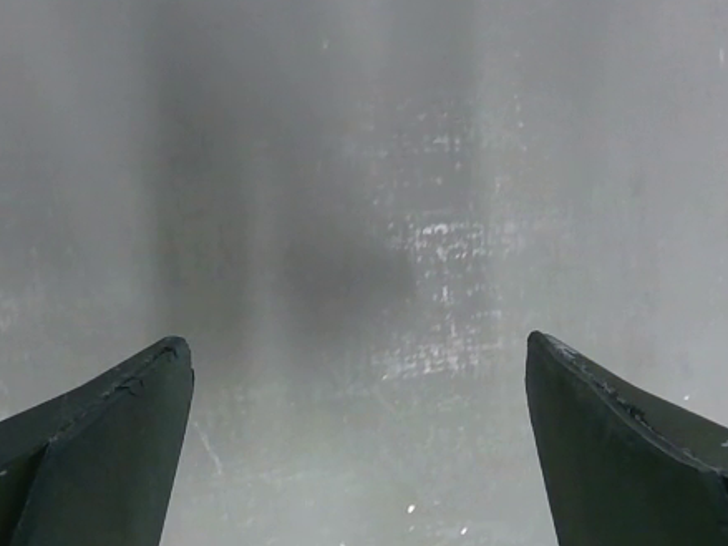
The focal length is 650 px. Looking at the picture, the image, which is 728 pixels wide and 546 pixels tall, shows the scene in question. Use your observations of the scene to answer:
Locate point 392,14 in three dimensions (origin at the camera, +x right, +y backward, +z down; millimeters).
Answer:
(7, -163, -65)

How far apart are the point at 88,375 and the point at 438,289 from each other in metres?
0.096

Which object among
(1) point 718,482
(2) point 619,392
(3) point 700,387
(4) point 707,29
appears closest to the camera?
(1) point 718,482

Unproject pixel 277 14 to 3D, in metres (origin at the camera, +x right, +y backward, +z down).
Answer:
(-0.021, -0.155, -0.063)

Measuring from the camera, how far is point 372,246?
0.176m

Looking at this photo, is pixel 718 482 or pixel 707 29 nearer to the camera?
pixel 718 482

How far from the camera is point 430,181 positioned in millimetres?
176

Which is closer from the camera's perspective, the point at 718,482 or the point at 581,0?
the point at 718,482

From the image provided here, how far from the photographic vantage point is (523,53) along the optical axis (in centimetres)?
17.4

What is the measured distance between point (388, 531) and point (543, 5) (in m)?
0.159

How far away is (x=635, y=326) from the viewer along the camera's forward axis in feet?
0.676

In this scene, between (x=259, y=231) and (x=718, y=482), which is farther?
(x=259, y=231)

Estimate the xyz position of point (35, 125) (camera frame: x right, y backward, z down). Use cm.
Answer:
(-7.6, -14.7, -3.4)

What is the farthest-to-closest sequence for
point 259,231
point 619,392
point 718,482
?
point 259,231, point 619,392, point 718,482

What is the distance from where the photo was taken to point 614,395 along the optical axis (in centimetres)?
10.4

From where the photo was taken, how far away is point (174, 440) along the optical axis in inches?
5.29

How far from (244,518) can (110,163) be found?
0.346 feet

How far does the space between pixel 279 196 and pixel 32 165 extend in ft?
0.192

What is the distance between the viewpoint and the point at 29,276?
0.154 meters

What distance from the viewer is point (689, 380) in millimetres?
218

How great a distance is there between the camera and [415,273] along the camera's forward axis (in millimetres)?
181

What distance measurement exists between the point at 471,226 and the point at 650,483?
106mm

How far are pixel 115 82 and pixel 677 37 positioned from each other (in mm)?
154
